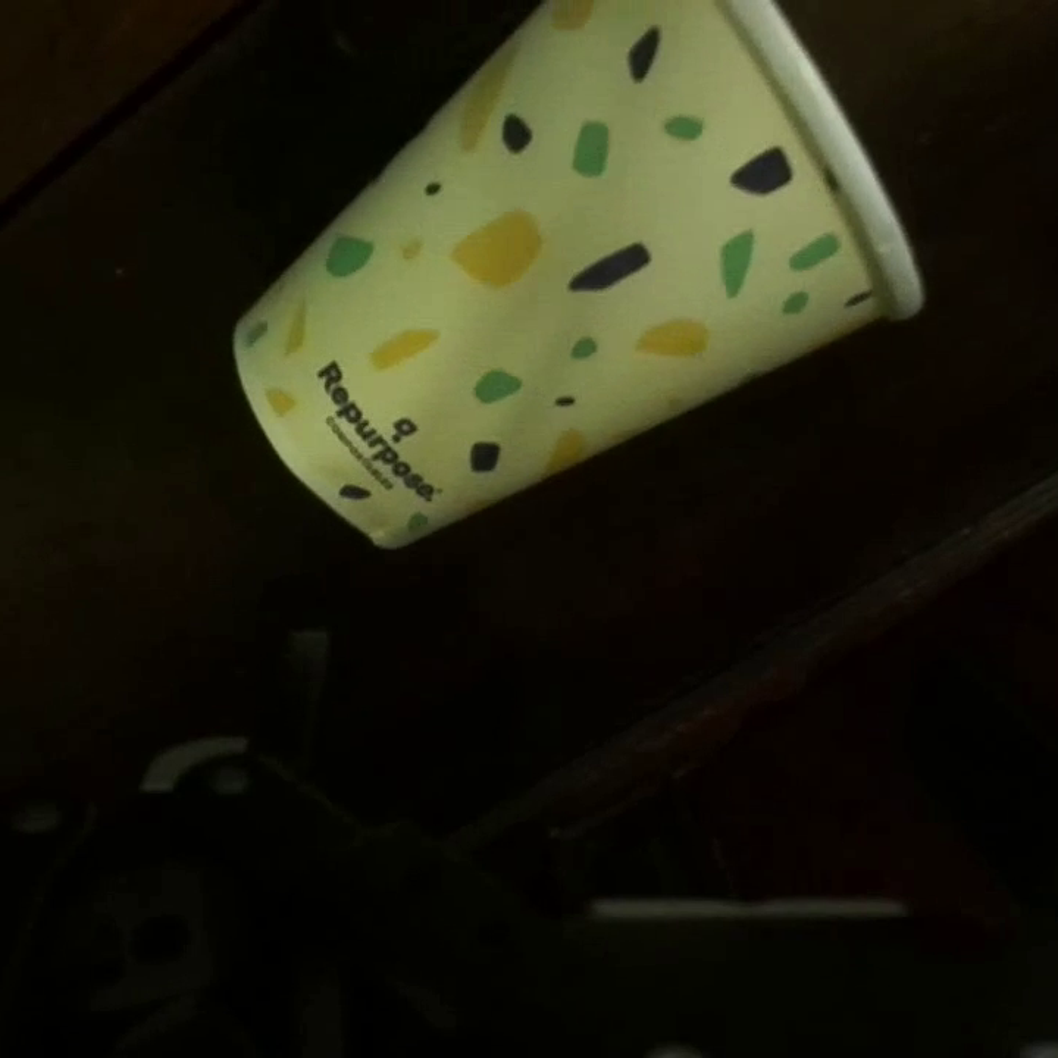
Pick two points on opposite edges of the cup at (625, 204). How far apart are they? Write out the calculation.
Physical size ≈ 11.4 cm
Edges: (241, 380), (837, 108)
Apparent size = √((837 − 241)² + (380 − 108)²) = 655 px
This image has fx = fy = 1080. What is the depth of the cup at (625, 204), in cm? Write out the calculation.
Distance = focal length × physical size ÷ apparent size = 1080 × 11.4 ÷ 655 = 18.8 cm
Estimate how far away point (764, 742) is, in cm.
32.3
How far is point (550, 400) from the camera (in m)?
0.195
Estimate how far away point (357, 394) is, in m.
0.199
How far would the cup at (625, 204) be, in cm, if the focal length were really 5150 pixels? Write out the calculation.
Distance = focal length × physical size ÷ apparent size = 5150 × 11.4 ÷ 655 = 89.6 cm
